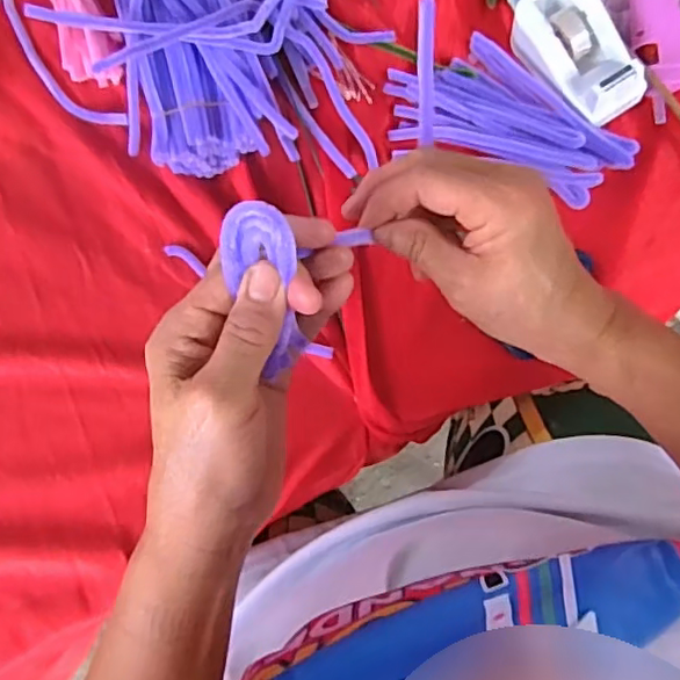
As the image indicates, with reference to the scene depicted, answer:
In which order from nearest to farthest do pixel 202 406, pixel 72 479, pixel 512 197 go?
pixel 202 406 < pixel 512 197 < pixel 72 479

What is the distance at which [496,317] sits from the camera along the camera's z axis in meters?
0.30

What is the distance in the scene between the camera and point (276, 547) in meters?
0.45

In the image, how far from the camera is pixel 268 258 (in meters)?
0.26

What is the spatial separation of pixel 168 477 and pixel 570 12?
414 millimetres

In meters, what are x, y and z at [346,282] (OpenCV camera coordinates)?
(0.002, -0.026, 0.288)

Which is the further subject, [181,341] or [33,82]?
[33,82]

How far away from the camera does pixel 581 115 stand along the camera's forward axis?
468 mm

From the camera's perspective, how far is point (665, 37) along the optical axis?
1.551 ft

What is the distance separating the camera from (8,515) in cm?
43.2

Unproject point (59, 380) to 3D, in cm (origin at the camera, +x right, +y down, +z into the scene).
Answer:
(-19.3, 2.6, 45.4)

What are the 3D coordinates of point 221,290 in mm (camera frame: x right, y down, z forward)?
(-48, -21, 266)

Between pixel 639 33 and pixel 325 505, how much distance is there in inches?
16.33

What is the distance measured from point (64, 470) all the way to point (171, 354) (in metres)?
0.23

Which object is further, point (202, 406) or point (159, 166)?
point (159, 166)

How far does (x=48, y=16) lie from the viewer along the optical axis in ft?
1.33

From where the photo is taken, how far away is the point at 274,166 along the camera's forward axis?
0.48m

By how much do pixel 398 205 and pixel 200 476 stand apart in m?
0.14

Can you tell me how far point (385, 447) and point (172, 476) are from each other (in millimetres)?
211

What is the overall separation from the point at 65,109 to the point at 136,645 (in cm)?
37.2

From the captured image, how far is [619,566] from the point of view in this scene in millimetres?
238

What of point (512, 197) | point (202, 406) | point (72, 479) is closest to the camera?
point (202, 406)
